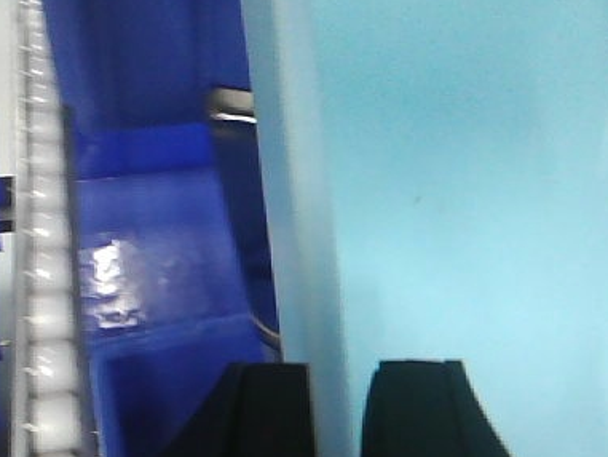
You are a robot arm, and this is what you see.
Question: What distance is there between pixel x=565, y=136 and pixel x=549, y=254 (mm)?
Answer: 33

Question: What distance is there between pixel x=371, y=189 and pixel x=377, y=107 (mm)?
Answer: 23

Question: What distance is there between pixel x=495, y=307 and pixel x=446, y=312 (mm)?
Answer: 13

Question: What distance is pixel x=473, y=230 from the camera at (mm)?
Answer: 213

Question: How far away does pixel x=377, y=107 sit from the point where this was shot (mm)?
Answer: 221

Question: Need depth of pixel x=371, y=189 from the camera. Measure in mm.
Answer: 220

